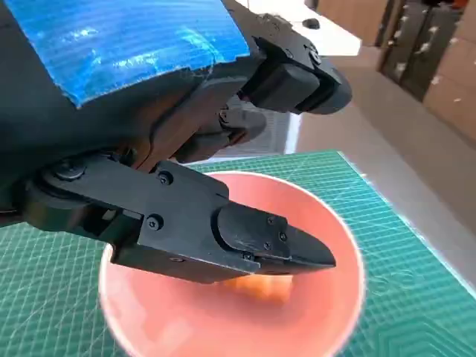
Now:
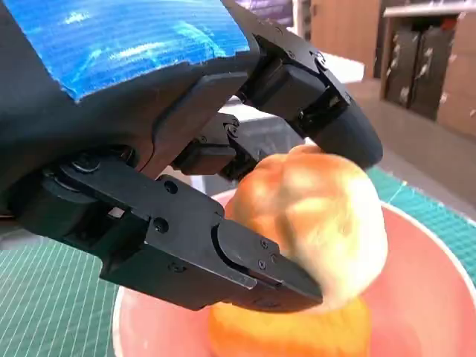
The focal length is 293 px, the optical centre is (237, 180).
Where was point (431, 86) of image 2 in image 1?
[426, 66]
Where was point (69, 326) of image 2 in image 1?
[59, 263]
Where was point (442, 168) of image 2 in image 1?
[416, 150]
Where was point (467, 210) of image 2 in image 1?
[426, 193]
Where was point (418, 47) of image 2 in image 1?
[424, 22]
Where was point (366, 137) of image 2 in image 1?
moved
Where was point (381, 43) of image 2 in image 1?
[389, 10]
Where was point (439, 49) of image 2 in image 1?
[444, 28]
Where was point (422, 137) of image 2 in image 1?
[406, 116]
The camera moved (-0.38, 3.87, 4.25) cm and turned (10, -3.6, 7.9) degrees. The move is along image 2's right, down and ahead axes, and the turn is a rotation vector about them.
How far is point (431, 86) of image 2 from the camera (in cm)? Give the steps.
Match in image 1: (426, 66)
Lens distortion: small
Without the rotation = (426, 66) rotated by (-10, 3.6, -7.9) degrees = (427, 93)
Shift in y = 93 - 86 = 7 px, too small to triangulate
Depth by eye: about 240.6 cm
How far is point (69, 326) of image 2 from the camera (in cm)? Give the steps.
Match in image 1: (59, 263)
Lens distortion: small
Without the rotation = (59, 263) rotated by (-10, 3.6, -7.9) degrees = (88, 342)
Shift in x = 88 - 69 = 19 px
Pixels from centre = 88 - 237 = -149 px
Depth = (focal length * move right - pixels from centre * move ahead) / shift = (293 * (-0.38) - (-149) * 4.25) / 19 = (-111.34 - (-633.25)) / 19 = 521.91 / 19 = 27.5 cm
